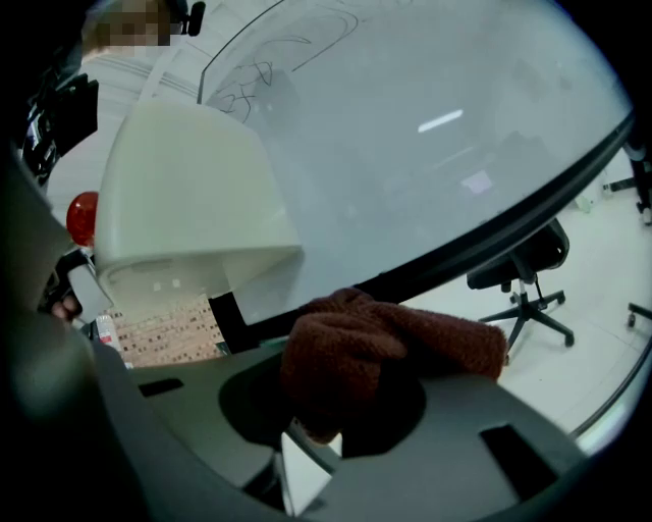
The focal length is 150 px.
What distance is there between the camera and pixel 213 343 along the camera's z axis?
5.347ft
